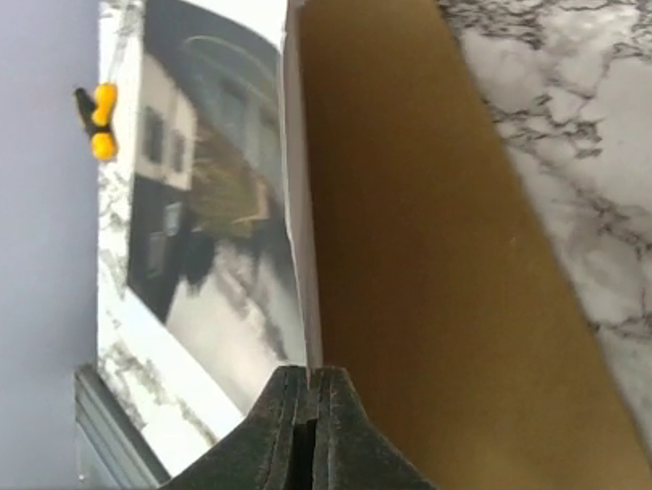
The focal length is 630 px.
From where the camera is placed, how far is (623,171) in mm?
193

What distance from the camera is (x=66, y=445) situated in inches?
27.83

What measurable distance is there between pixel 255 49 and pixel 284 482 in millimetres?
277

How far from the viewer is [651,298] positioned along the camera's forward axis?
18.9 cm

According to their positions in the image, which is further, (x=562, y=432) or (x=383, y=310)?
(x=383, y=310)

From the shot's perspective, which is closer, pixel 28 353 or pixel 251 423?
pixel 251 423

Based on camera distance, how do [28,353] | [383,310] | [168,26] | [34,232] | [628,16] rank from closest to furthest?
[628,16], [383,310], [168,26], [34,232], [28,353]

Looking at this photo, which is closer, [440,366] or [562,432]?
[562,432]

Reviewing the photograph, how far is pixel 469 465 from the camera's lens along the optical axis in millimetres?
247

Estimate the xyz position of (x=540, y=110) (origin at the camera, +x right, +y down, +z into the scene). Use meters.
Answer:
(0.072, -0.045, 0.214)

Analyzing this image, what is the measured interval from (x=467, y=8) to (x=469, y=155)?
5.2cm

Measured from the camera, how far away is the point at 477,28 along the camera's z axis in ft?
0.759

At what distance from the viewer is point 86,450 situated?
69.6cm

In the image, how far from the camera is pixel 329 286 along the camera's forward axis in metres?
0.304

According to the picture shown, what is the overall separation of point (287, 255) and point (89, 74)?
336 millimetres

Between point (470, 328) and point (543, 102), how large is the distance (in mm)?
86

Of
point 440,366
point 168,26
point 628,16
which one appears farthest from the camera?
point 168,26

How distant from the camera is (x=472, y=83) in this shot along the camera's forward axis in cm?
23.3

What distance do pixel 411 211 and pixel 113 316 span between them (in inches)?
15.36

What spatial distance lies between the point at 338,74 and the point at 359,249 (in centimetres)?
7.8

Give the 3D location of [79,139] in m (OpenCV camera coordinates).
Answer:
(-0.221, -0.094, 0.581)

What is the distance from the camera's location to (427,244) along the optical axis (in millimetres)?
255

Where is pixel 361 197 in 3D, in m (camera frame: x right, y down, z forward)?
(0.016, -0.021, 0.283)
